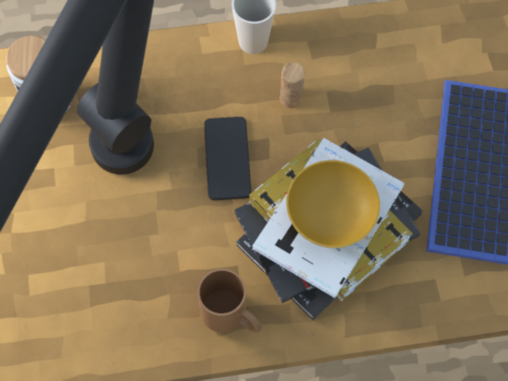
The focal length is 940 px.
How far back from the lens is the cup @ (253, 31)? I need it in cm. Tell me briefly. Somewhere near 151 cm.
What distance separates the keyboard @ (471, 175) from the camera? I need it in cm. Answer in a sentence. The depth is 149 cm.
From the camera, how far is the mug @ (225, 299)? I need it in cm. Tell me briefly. 143 cm.
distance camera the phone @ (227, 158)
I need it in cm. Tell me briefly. Around 151 cm.
